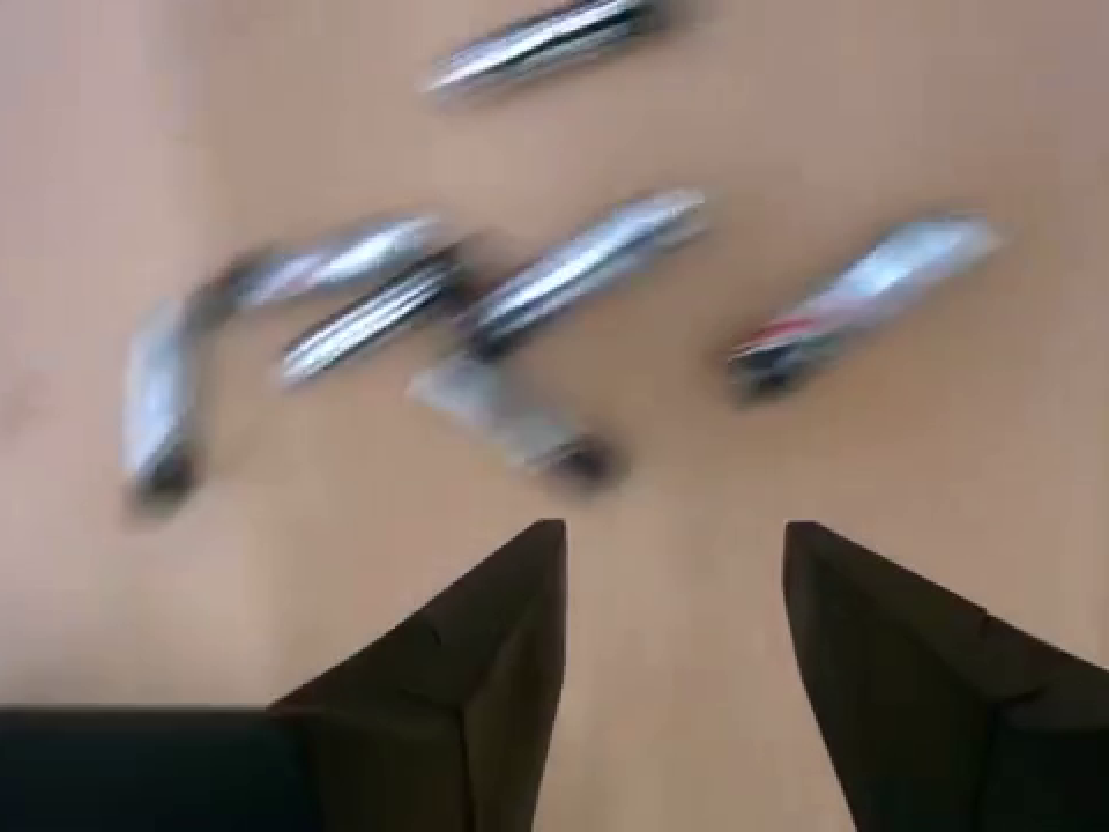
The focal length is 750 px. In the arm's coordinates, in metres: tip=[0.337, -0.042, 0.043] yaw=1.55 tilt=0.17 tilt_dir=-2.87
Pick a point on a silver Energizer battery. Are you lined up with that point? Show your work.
Silver Energizer battery: at (932, 246)
Going straight down, the gripper lands at: (684, 471)
Error right in the picture ≈ 0.047 m
Error up in the picture ≈ 0.046 m
Picture right, in the arm's axes = (cos(yaw), sin(yaw)) = (cos(1.55), sin(1.55)) = (0.021, 1.000)
Picture up, in the arm's axes = (-sin(yaw), cos(yaw)) = (-1.000, 0.021)
Move = error right * picture right + error up * picture up = 0.047 * (0.021, 1.000) + 0.046 * (-1.000, 0.021) = (-0.045, 0.048) m
Goal = tip + move = (0.337, -0.042) + (-0.045, 0.048) = (0.292, 0.006) m
Length of the move = sqrt((-0.045)^2 + 0.048^2) = 0.066 m
Lined up (within 0.02 m)? 0.066 >= 0.02, so no
